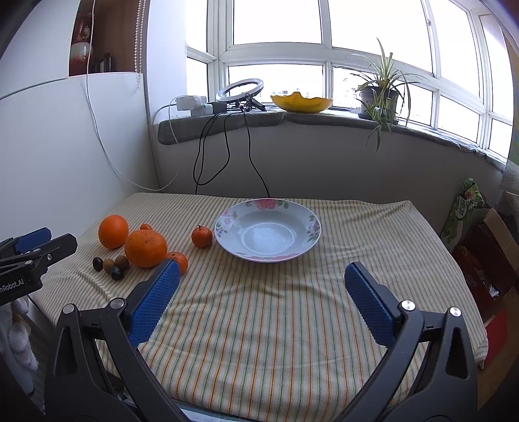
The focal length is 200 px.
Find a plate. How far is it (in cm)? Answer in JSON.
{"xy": [256, 230], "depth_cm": 36.5}
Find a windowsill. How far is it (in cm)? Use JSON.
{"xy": [186, 128], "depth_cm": 57.4}
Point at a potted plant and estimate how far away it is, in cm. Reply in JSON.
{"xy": [379, 93], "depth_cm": 40.8}
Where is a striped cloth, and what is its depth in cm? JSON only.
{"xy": [262, 341], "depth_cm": 19.0}
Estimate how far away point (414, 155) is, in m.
0.493
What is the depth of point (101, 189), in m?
0.419
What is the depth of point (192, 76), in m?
0.903
